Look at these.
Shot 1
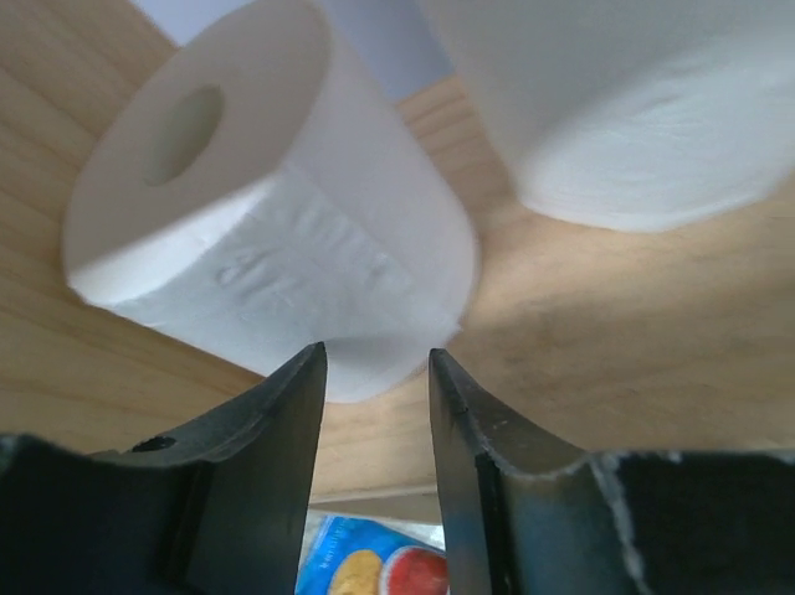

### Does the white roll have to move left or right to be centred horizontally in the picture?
Right

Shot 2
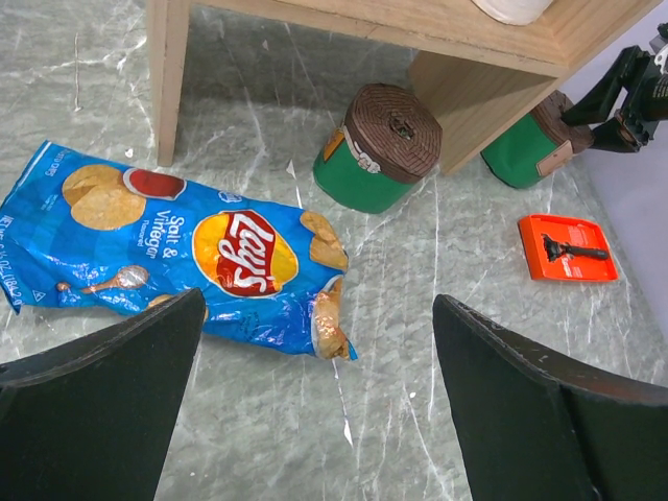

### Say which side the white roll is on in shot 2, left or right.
Right

